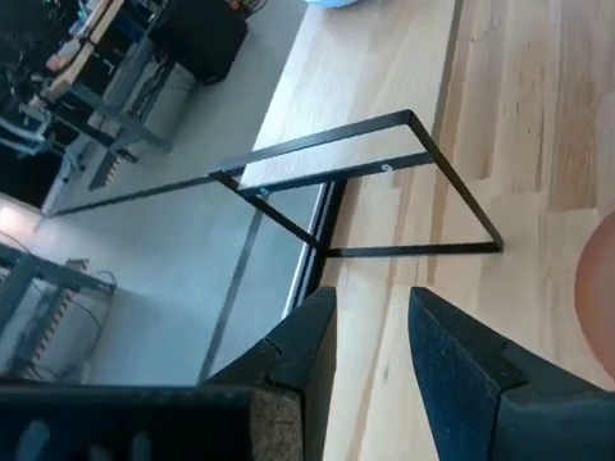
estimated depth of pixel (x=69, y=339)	9.3 ft
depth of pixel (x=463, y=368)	0.2 ft
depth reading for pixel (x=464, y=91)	1.5 ft
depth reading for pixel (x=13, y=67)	11.0 ft
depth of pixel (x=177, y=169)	10.5 ft
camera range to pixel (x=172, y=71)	12.7 ft
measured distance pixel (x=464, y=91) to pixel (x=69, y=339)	10.0 ft
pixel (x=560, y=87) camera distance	1.3 ft
